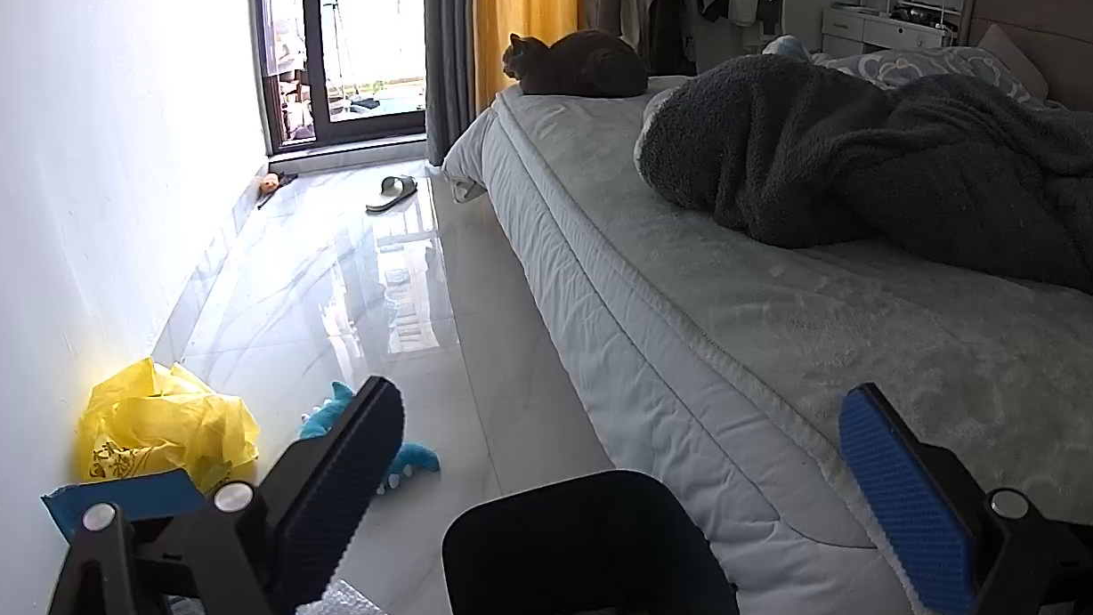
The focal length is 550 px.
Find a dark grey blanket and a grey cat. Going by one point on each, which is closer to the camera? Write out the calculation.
Dark grey blanket: pixel (797, 153), depth ≈ 54.7 cm
Grey cat: pixel (595, 65), depth ≈ 122.6 cm
Depths: 54.7 < 122.6
Answer: dark grey blanket
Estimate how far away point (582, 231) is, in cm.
70.7
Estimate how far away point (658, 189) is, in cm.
67.5
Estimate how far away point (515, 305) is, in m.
1.25
